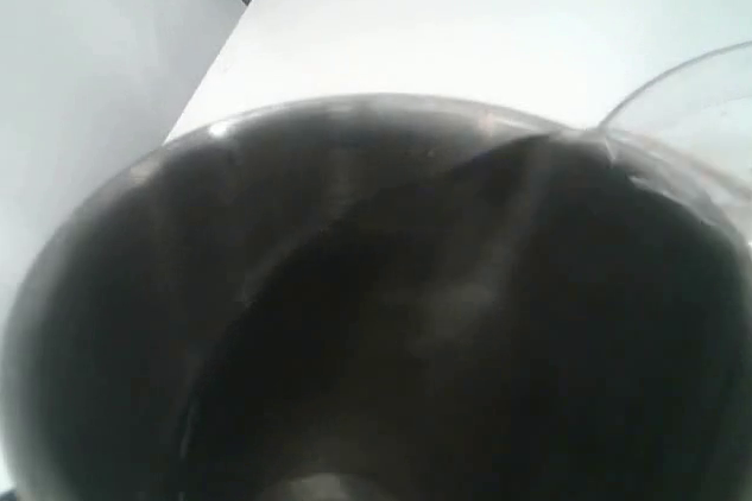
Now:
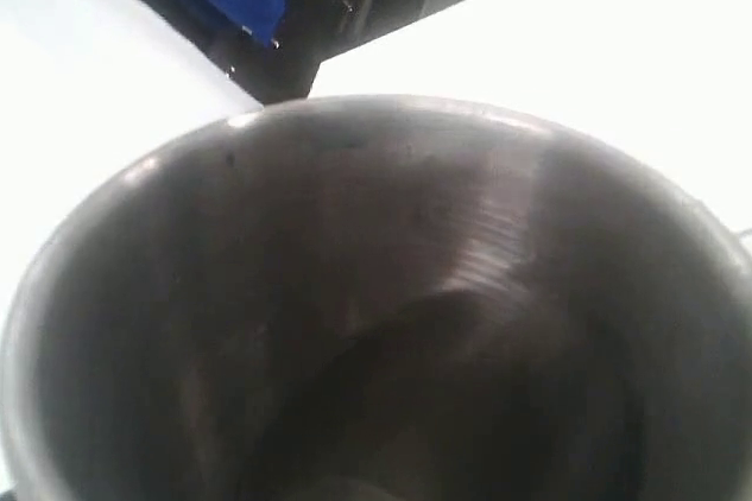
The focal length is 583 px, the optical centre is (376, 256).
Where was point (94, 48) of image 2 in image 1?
out of view
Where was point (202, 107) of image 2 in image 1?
out of view
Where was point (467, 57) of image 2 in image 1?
out of view
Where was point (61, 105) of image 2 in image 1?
out of view
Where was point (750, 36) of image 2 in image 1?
out of view
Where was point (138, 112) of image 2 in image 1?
out of view
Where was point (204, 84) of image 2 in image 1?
out of view
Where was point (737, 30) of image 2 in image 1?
out of view
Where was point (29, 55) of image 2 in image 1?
out of view
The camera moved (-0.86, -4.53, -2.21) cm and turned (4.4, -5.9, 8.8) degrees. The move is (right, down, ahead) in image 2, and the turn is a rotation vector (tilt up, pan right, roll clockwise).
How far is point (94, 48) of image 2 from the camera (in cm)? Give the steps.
In image 1: out of view, so can't triangulate
Depth ~ 55.5 cm
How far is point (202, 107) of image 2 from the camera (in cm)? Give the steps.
In image 1: out of view, so can't triangulate
Depth ~ 63.5 cm
